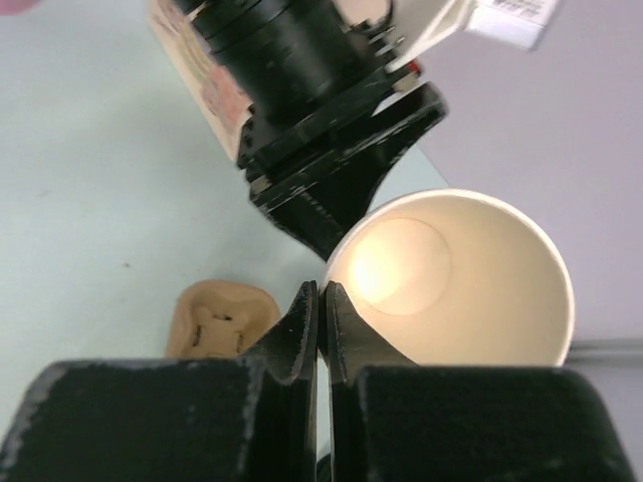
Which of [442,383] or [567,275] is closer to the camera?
[442,383]

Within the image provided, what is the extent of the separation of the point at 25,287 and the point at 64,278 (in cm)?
3.1

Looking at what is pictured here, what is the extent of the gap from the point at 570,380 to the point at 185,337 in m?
0.36

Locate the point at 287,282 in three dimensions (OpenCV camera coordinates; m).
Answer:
(-0.046, 0.047, 0.473)

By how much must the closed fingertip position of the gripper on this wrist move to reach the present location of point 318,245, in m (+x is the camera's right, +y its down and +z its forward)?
(-0.003, -0.016, 0.084)

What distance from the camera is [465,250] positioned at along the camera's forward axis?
18.2 centimetres

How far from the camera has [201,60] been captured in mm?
435

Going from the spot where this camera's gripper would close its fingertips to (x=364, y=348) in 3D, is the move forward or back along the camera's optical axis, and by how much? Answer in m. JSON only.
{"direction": "back", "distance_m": 0.067}

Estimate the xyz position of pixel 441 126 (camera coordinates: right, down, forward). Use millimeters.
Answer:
(173, -176, 586)

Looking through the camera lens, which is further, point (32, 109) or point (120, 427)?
point (32, 109)

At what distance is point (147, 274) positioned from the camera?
40.7 centimetres

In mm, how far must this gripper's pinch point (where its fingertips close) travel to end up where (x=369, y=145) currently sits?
73

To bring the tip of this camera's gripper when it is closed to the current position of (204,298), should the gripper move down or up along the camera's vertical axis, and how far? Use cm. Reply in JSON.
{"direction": "down", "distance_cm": 3.7}

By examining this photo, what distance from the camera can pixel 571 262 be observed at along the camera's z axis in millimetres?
598

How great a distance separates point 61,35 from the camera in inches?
16.91

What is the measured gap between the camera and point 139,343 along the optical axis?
0.39m

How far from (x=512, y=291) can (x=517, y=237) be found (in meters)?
0.03

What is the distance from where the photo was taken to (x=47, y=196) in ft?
1.26

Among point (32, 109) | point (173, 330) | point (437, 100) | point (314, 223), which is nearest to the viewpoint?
point (437, 100)

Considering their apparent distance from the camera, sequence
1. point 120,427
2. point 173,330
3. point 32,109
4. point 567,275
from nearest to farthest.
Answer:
1. point 120,427
2. point 567,275
3. point 173,330
4. point 32,109

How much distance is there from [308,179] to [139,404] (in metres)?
0.16

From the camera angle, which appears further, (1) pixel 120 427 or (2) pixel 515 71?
(2) pixel 515 71

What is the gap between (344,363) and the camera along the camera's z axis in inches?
2.90

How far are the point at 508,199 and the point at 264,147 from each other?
20.44 inches

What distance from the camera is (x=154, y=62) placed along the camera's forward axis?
47.0 centimetres

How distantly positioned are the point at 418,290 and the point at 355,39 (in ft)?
0.42

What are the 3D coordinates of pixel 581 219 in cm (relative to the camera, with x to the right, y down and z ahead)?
(35.6, -3.4, 54.3)
